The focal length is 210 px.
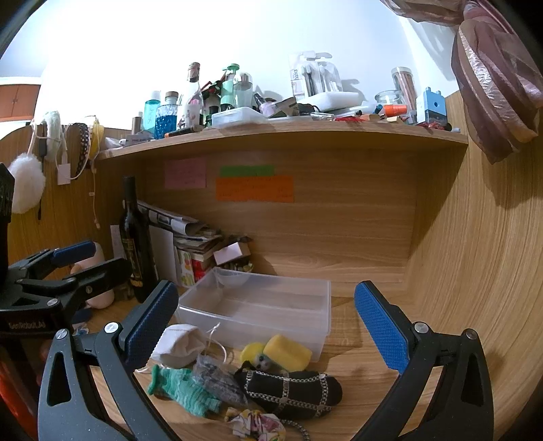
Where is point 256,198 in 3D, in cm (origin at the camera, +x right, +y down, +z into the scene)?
(-2.9, -6.5, 49.4)

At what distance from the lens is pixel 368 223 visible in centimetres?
44.7

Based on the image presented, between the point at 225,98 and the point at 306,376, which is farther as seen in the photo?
the point at 225,98

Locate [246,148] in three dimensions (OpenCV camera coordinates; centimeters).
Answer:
(-4.9, -16.8, 43.5)

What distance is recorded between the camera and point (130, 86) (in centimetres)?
51.2

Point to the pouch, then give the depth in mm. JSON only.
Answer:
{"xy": [295, 390], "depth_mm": 182}

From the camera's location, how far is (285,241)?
19.73 inches

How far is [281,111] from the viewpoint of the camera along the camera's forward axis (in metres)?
0.25

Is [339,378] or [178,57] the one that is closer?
[339,378]

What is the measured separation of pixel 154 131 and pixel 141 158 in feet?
0.56

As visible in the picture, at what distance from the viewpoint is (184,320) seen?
29.8cm

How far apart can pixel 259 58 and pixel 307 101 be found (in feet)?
1.00

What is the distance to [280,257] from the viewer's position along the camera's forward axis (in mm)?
513

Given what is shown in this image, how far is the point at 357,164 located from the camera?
422 mm

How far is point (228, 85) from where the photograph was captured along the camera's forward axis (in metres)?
0.35

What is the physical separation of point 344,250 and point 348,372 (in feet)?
0.96

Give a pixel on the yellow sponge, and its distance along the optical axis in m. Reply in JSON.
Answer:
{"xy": [288, 351], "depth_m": 0.243}

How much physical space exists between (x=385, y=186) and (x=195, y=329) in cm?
46.7

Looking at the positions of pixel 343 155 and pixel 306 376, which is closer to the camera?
pixel 306 376
